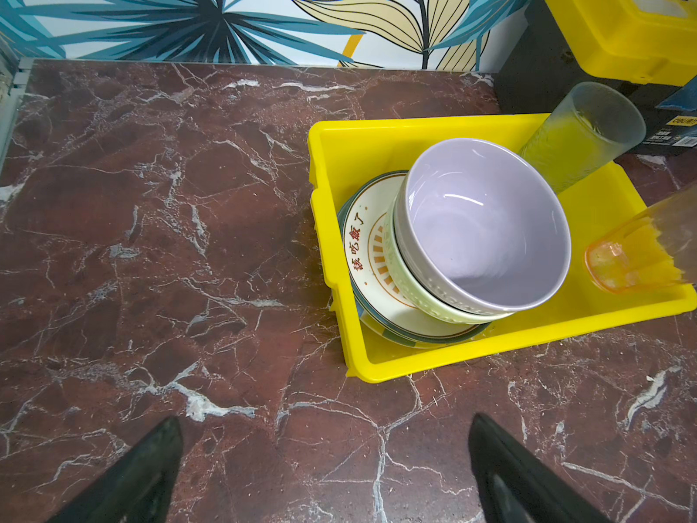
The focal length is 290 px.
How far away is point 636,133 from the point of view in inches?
12.79

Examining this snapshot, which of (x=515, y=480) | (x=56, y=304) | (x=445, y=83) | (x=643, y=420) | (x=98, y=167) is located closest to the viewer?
(x=515, y=480)

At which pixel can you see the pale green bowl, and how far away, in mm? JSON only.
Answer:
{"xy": [414, 290], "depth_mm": 269}

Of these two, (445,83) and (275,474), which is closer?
(275,474)

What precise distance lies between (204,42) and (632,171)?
73.6cm

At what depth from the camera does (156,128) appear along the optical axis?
378mm

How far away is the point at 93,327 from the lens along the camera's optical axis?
0.917 ft

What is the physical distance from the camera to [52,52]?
40.0 cm

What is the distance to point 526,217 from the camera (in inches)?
11.94

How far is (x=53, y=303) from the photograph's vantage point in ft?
0.92

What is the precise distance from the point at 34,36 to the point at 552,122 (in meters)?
0.69

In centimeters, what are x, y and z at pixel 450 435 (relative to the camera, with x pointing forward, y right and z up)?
(31.9, 10.6, -17.1)

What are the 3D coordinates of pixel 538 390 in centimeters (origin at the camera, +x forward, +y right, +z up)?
(35.7, 21.7, -13.9)

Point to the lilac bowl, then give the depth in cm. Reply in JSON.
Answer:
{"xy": [483, 227], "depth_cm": 32.3}

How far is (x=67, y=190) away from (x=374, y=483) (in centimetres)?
45.8

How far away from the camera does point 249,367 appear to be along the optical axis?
29.9 centimetres

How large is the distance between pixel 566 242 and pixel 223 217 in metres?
0.36

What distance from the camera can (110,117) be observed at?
370mm
